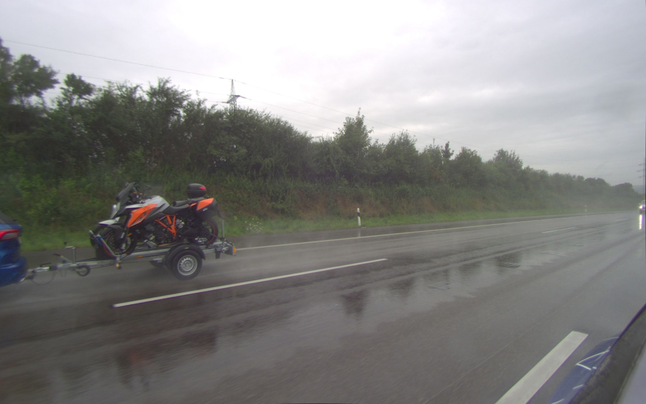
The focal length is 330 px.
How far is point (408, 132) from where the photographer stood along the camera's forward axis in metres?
33.2

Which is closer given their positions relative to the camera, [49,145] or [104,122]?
[49,145]

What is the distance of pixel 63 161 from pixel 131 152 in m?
2.97

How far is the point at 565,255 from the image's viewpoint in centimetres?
886

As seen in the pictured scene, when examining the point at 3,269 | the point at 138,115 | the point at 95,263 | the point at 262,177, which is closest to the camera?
the point at 3,269

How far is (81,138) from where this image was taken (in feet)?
51.8

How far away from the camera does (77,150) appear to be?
15856mm

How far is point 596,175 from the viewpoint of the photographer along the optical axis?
75.4m

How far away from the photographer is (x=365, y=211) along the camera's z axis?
80.2 ft

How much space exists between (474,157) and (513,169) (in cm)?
1106

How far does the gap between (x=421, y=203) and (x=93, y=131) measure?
77.8ft

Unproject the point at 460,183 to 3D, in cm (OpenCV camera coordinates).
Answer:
(1708, -174, 4034)

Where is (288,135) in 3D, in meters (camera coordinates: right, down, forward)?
(-2.13, -4.25, 23.58)

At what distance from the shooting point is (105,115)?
53.3 ft

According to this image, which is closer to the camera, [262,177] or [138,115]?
[138,115]

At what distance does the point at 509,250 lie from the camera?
31.4 feet

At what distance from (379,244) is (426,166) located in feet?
87.5

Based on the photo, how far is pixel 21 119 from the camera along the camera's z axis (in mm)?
14814

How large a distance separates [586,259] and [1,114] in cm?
2198

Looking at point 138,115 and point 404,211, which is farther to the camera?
point 404,211

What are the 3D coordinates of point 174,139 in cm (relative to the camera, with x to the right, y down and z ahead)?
(-838, -326, 1936)

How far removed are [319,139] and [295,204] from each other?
877cm

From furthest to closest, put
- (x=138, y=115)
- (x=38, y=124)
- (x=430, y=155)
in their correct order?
(x=430, y=155), (x=138, y=115), (x=38, y=124)
